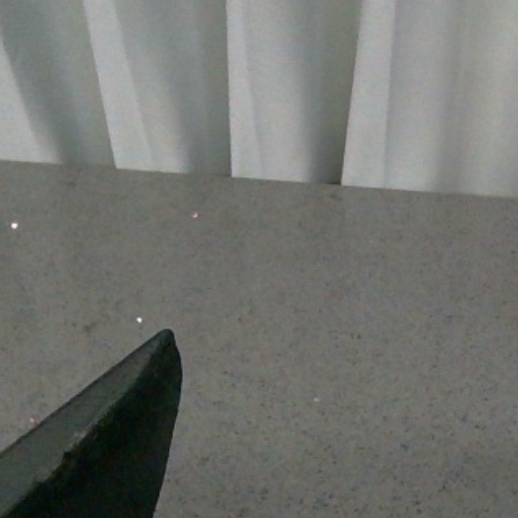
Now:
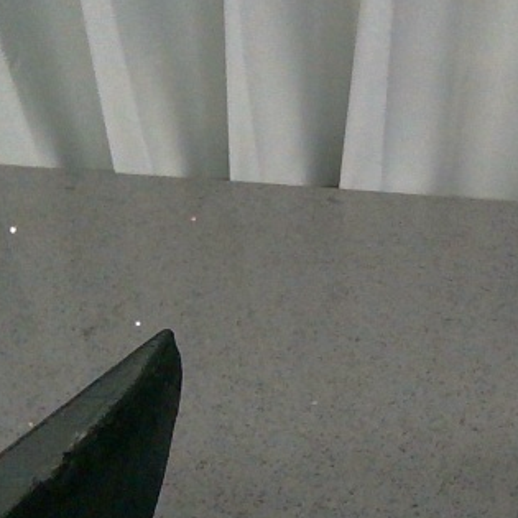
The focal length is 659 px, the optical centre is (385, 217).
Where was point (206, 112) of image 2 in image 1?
[208, 108]
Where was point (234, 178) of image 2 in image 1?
[235, 174]
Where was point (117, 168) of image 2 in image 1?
[118, 164]
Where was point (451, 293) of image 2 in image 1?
[453, 290]
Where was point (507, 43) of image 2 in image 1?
[510, 40]
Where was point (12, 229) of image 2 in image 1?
[13, 225]
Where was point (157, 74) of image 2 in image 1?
[158, 70]
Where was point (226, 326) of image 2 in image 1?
[227, 323]
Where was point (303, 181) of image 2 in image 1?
[305, 178]
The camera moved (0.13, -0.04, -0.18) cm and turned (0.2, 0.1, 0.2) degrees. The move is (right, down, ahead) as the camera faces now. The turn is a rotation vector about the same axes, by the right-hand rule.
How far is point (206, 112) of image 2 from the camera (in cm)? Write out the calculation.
In image 1: (208, 108)
Lens distortion: small
Corrected for the turn = (208, 108) rotated by (-0.2, -0.1, -0.2) degrees = (206, 111)
Disparity in y = 111 - 112 = -1 px, too small to triangulate
Depth by eye ≈ 70.9 cm
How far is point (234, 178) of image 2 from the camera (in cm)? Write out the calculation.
In image 1: (235, 174)
Lens distortion: small
Corrected for the turn = (235, 174) rotated by (-0.2, -0.1, -0.2) degrees = (234, 177)
Disparity in y = 177 - 178 = -1 px, too small to triangulate
Depth by eye ≈ 72.2 cm
